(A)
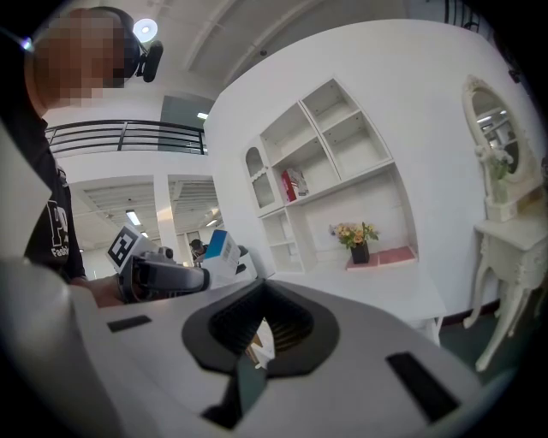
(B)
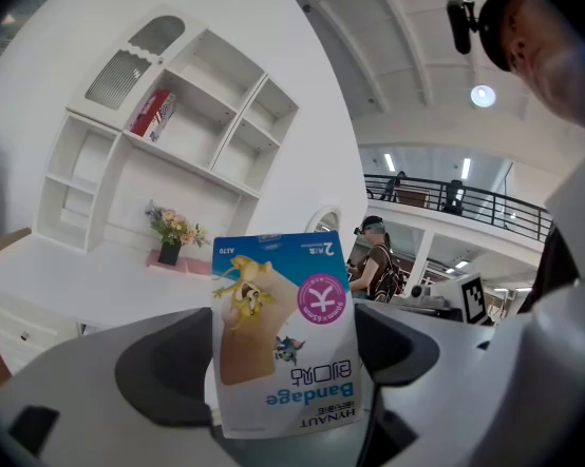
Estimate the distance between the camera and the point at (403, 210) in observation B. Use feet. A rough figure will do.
12
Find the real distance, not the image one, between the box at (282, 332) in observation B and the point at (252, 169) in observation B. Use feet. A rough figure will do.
3
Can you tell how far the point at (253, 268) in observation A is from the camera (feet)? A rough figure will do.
5
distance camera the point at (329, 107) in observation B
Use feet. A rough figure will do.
4
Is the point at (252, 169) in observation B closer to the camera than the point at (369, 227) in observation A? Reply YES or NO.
NO
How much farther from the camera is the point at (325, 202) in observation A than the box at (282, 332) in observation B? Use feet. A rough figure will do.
3
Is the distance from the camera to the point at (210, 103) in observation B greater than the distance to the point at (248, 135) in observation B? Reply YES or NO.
NO
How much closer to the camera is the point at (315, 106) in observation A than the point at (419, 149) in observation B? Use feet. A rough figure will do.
10
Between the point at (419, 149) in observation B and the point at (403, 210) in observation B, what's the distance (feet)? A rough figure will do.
7
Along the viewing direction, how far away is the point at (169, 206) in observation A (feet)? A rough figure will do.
5
